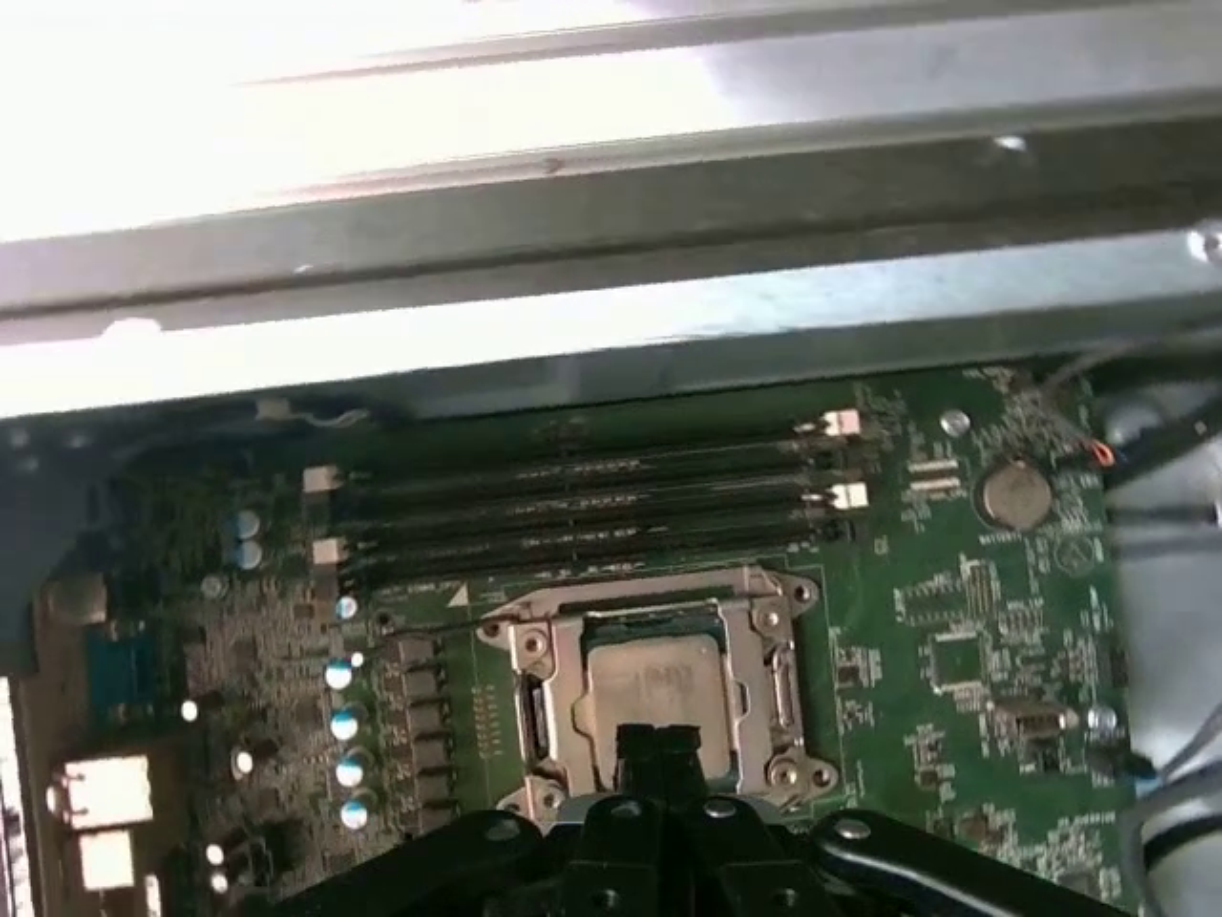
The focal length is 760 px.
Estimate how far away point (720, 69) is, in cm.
25.2
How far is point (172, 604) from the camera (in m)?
0.226
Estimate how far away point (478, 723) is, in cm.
22.6
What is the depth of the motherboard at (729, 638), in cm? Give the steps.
Real size ~ 30.6 cm
Edges: (88, 644), (1117, 635)
Size in the image = sqrt((1117 - 88)**2 + (644 - 635)**2) = 1029 px
Distance from the camera = focal length * real size / size in the image = 760 * 30.6 / 1029 = 22.6 cm
